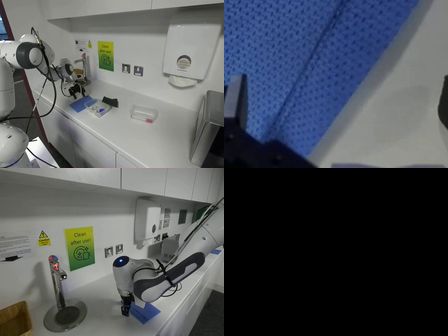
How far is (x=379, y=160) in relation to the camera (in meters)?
0.218

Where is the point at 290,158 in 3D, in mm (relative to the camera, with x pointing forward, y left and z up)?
(95, 12, -18)

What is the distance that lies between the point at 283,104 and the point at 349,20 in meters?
0.059

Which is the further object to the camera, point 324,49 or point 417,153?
point 417,153

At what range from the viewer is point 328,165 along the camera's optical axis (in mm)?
226

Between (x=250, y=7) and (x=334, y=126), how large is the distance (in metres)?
0.080

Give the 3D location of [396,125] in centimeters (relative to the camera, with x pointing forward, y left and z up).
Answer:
(20.7, -3.0, -2.1)

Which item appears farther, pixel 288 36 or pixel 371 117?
pixel 371 117

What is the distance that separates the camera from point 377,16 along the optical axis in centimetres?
17.1

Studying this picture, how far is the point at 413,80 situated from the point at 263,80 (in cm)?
7.5

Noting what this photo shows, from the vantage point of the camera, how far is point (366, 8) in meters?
0.170

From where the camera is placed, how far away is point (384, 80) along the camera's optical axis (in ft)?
0.647

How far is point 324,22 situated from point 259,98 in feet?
0.188

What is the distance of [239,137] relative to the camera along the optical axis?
107 millimetres

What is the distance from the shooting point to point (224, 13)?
0.604ft

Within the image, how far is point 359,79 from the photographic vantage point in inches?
7.36

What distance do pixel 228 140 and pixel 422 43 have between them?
111 millimetres

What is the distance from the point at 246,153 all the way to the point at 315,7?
0.093 metres

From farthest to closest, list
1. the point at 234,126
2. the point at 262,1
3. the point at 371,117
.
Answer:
the point at 371,117 > the point at 262,1 > the point at 234,126

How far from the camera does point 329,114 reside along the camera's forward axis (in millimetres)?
197

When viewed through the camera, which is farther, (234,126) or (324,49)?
(324,49)

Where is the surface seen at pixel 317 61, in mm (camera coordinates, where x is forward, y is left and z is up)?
(186, 9, 11)

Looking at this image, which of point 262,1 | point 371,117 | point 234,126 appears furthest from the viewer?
point 371,117
